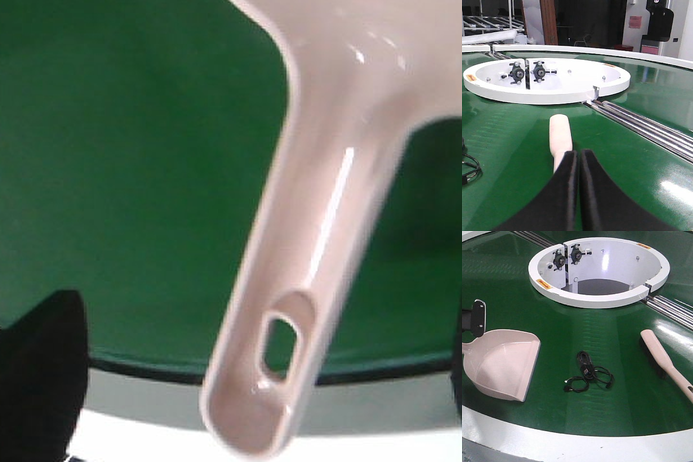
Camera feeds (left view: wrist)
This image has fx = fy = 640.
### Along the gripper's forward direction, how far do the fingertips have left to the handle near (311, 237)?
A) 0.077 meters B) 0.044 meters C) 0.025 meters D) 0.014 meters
B) 0.044 meters

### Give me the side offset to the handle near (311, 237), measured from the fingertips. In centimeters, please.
right 1.1 centimeters

